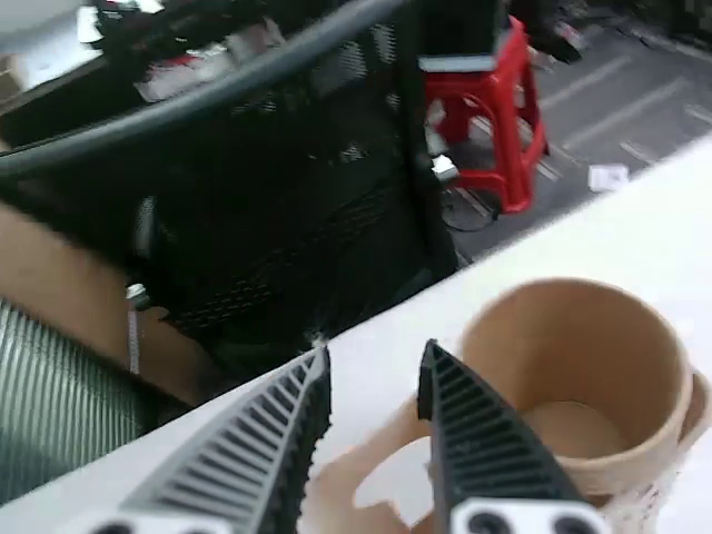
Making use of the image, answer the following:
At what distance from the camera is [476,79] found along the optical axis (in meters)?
1.27

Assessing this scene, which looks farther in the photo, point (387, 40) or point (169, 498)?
point (387, 40)

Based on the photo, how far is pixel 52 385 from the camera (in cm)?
99.6

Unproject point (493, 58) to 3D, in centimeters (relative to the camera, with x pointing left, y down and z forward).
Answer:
(-33.4, -51.4, 123.6)

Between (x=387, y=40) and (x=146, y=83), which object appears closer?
(x=387, y=40)

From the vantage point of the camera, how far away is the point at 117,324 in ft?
3.82

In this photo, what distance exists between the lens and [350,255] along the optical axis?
29.01 inches

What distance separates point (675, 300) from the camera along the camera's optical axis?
0.37 m

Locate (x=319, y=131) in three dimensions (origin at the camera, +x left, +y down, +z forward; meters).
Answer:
(0.040, -0.147, 0.541)

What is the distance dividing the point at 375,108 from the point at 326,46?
0.15 m

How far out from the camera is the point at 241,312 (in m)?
0.73

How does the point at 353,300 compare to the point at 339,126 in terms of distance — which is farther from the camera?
the point at 353,300

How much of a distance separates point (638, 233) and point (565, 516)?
401mm

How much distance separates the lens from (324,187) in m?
0.62

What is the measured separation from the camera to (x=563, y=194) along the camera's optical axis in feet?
4.83

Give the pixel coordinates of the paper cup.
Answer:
[577,366]

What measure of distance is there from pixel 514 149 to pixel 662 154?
0.47 m

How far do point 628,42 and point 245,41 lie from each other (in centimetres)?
142.8
